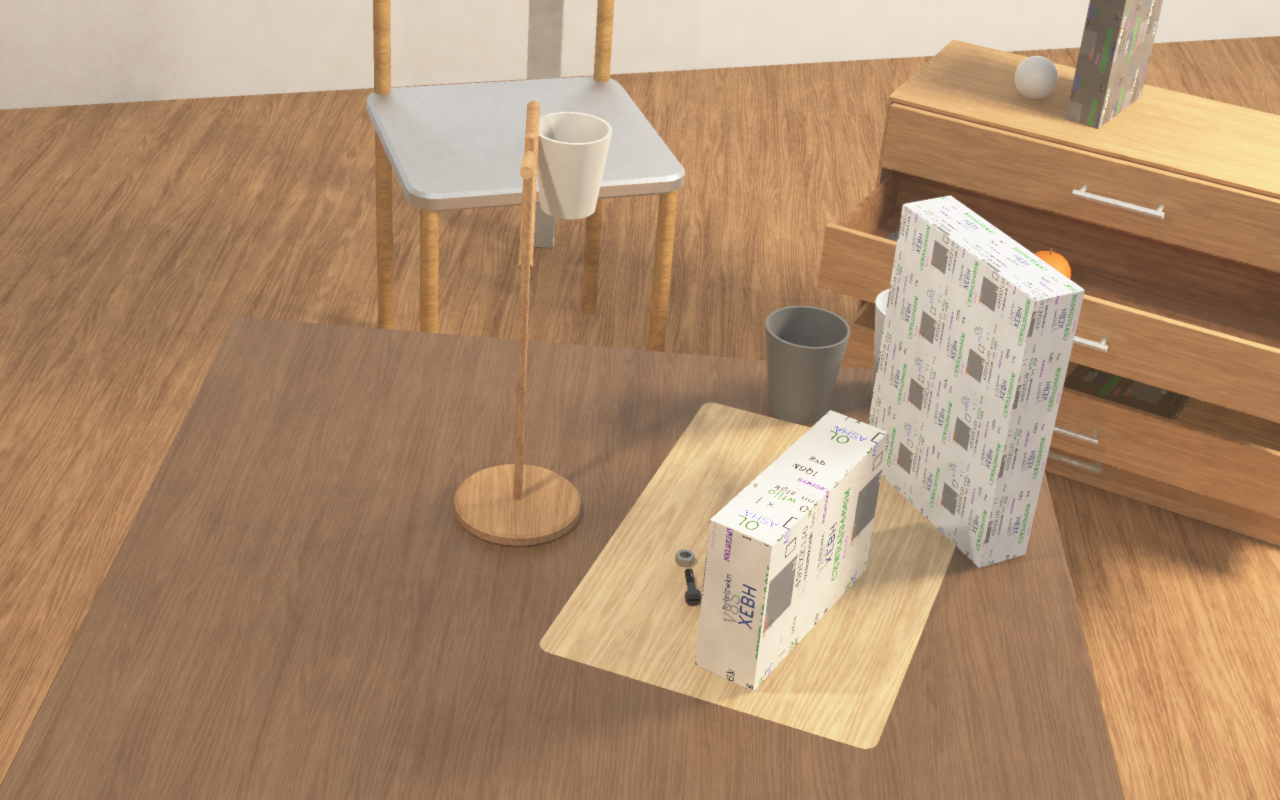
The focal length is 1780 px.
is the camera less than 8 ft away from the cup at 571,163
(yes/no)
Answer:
Yes.
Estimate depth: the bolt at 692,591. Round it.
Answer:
Around 5 ft.
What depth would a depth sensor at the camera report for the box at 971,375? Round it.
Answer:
Around 5 ft.
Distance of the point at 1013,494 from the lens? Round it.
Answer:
Around 5 ft.
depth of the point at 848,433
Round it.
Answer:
Around 5 ft.
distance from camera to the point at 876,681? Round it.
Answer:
Around 5 ft.
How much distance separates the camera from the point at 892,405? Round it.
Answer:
Around 6 ft.
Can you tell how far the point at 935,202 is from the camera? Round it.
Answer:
Around 6 ft.
